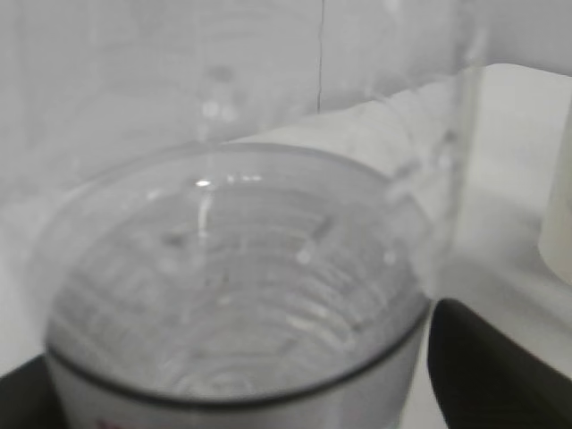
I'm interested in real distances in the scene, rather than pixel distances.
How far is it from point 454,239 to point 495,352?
20.0 centimetres

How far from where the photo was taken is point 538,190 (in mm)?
332

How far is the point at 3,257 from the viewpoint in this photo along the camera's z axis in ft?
0.824

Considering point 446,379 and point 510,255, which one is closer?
point 446,379

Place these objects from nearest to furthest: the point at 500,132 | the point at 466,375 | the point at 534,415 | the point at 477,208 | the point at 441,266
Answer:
the point at 534,415 < the point at 466,375 < the point at 441,266 < the point at 477,208 < the point at 500,132

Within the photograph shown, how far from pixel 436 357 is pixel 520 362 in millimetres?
30

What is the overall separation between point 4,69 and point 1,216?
93 millimetres

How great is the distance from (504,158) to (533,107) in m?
0.118

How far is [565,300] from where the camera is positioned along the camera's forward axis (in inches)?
9.05

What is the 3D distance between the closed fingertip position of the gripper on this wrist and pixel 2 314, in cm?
16.9

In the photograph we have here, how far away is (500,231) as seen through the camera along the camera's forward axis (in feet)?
0.944

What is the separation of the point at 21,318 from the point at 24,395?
0.165 metres

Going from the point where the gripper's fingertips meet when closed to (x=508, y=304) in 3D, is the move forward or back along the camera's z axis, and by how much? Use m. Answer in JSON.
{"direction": "forward", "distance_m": 0.108}

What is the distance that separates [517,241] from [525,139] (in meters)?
0.166

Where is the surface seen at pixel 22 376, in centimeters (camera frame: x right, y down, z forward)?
(-4.7, 3.1, 7.8)

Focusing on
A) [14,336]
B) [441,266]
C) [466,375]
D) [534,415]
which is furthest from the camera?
[441,266]

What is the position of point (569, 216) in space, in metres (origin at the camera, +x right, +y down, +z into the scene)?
(0.118, 0.007, 0.185)

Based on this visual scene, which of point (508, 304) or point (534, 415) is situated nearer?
point (534, 415)

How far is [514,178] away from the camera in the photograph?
13.68 inches

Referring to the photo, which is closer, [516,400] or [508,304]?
[516,400]

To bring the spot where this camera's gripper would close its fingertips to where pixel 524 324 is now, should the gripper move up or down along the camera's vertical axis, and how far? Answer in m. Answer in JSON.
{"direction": "down", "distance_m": 0.029}

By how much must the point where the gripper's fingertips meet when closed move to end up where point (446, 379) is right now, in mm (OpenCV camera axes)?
(37, 12, -12)

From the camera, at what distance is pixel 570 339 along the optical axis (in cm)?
20.7

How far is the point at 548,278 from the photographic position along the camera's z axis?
247 millimetres

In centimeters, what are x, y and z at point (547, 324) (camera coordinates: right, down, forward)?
(12.7, 6.1, 21.6)

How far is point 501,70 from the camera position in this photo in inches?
19.65

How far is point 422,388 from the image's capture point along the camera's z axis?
185 mm
